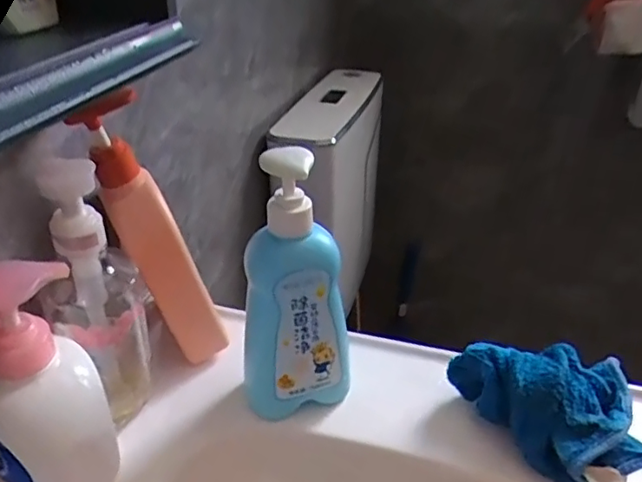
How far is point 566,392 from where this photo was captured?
0.39 metres

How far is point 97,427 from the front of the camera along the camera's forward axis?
1.160 feet

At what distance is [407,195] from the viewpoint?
138.5 cm

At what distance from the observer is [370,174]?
42.48 inches

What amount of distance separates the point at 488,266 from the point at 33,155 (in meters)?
1.28

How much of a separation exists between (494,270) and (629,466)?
1157 millimetres

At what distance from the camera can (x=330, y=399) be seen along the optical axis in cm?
45.7

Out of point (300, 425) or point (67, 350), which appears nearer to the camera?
point (67, 350)

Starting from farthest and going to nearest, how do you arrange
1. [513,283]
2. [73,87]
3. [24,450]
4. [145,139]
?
[513,283]
[145,139]
[24,450]
[73,87]

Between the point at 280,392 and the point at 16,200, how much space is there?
0.23 meters

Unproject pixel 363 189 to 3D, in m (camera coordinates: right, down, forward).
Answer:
(0.079, -0.095, 1.058)

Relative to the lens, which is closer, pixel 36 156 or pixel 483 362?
pixel 36 156

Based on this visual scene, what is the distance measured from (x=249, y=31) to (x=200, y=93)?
148mm

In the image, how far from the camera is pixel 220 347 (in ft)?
1.65

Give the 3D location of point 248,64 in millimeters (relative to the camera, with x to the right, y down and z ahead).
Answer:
(-92, -223, 728)

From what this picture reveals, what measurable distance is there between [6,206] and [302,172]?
201 mm

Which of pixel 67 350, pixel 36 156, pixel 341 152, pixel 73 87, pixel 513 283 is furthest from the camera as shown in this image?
pixel 513 283

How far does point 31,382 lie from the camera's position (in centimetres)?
32.8

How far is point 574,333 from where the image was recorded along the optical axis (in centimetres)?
143.1

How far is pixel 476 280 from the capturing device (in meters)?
1.53

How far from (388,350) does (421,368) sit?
0.110ft

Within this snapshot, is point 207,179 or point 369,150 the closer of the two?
point 207,179

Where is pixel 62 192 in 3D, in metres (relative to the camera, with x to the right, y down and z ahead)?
(-0.160, -0.030, 0.357)
